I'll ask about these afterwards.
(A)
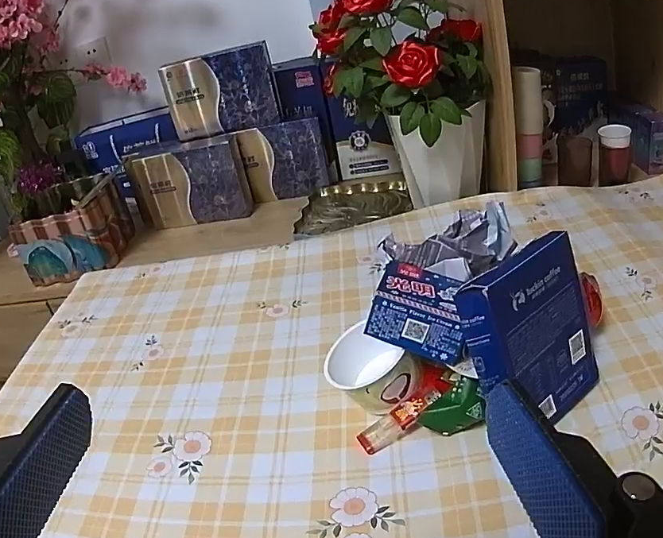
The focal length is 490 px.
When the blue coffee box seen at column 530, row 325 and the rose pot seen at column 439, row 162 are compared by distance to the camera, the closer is the blue coffee box.
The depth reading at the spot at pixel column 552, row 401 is 38.7 centimeters.
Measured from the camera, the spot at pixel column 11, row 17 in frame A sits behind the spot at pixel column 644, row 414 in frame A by 34.7 centimeters.
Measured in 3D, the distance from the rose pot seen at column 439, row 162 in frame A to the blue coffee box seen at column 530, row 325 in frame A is 44.6 centimeters.
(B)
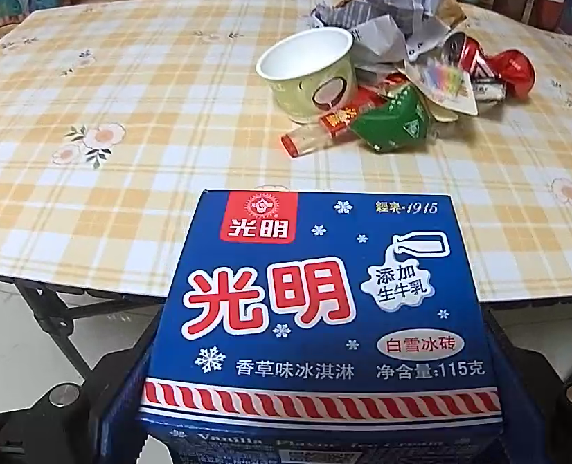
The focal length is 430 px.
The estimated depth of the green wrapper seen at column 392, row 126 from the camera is 32.3 centimeters.
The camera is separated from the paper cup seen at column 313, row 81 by 32.2 centimeters.
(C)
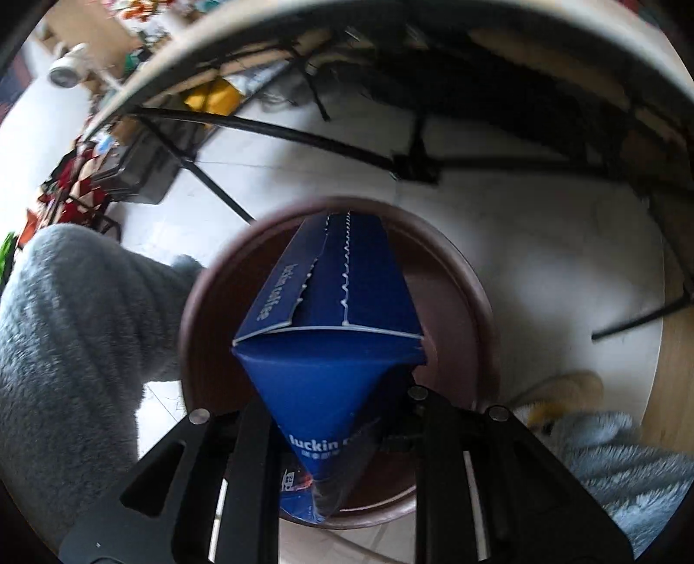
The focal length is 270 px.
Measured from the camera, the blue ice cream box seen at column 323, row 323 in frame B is 10.4 centimeters away.
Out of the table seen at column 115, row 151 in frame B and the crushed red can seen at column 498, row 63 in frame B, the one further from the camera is the crushed red can.
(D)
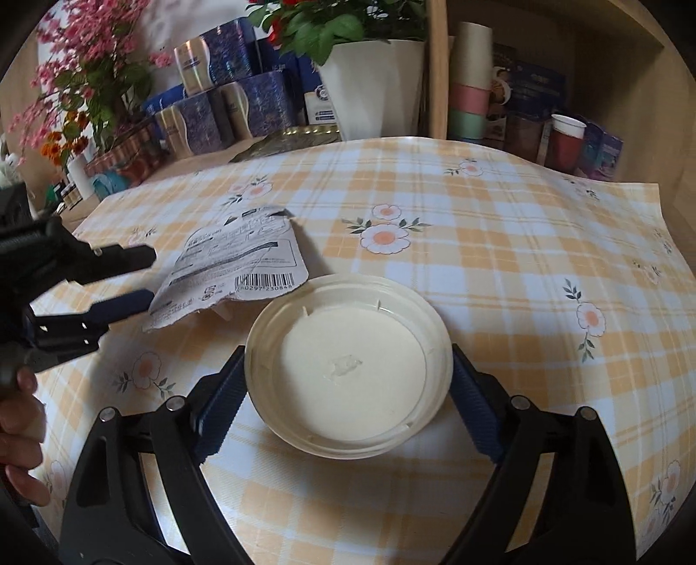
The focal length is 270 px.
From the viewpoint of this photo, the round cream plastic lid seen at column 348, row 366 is 11.7 centimeters away.
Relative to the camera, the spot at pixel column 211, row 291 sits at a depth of 14.0 centimeters.
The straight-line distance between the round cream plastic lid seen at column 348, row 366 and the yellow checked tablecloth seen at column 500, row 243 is 16.3 centimeters.
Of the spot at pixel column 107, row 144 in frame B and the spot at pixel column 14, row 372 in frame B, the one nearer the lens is the spot at pixel column 107, row 144 in frame B.
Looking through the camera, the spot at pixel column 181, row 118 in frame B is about 37.3 centimeters away.
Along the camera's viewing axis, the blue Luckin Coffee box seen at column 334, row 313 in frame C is 6.5 centimeters out.
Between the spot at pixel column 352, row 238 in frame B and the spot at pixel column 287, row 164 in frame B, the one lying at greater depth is the spot at pixel column 287, row 164 in frame B.
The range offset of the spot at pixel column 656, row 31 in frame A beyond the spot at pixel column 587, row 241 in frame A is 10.4 centimeters.
